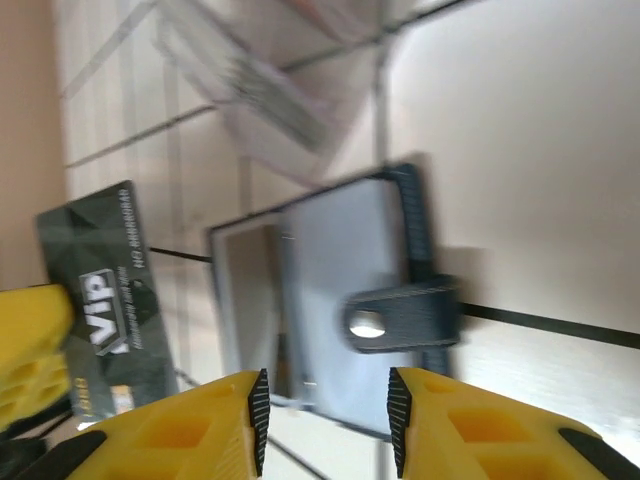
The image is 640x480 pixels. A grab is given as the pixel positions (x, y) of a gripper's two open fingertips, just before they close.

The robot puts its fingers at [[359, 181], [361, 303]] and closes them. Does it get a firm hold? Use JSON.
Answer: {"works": false, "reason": "finger_hits_object"}

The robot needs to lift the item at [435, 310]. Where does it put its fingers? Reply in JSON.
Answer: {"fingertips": [[388, 253], [415, 382]]}

